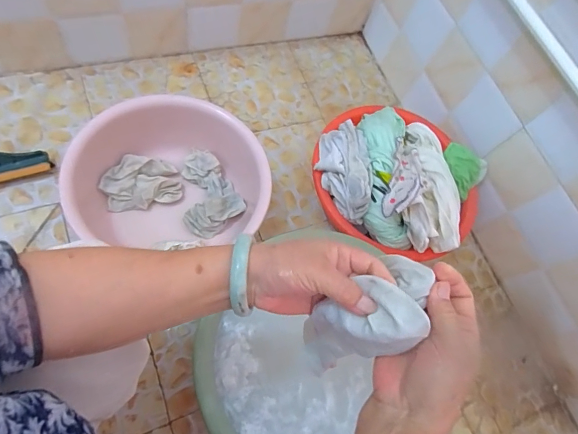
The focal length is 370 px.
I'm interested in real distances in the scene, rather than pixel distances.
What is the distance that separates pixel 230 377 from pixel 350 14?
3.484 feet

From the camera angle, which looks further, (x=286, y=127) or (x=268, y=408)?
(x=286, y=127)

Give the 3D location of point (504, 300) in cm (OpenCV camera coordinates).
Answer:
(54.9, 21.3, 94.2)

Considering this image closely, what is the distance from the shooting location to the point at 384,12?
113.1cm

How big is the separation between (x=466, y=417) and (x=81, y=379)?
809mm

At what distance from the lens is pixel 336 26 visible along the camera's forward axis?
45.98 inches

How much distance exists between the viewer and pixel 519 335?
91.6 centimetres

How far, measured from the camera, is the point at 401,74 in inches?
44.09

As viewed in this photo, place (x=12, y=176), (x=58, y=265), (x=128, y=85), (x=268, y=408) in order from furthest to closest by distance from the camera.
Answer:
(x=128, y=85) > (x=12, y=176) > (x=268, y=408) > (x=58, y=265)

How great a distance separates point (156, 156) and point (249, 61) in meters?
0.43

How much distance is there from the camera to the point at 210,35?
1.06 metres

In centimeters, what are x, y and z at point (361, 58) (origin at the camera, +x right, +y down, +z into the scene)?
(23.1, -50.5, 118.9)

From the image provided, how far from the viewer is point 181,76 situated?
1020 mm

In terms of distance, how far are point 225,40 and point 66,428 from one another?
104.5 cm

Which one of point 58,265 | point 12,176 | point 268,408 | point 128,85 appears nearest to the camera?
point 58,265

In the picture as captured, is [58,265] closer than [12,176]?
Yes

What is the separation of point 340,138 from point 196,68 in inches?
19.50

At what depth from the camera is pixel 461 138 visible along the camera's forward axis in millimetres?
989

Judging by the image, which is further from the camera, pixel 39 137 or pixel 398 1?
pixel 398 1

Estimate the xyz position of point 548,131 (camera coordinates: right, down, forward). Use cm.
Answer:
(53.0, -17.4, 76.4)

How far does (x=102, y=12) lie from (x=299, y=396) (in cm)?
93.3

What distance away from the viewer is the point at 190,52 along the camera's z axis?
1050 millimetres

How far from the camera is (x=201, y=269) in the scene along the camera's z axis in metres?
0.32
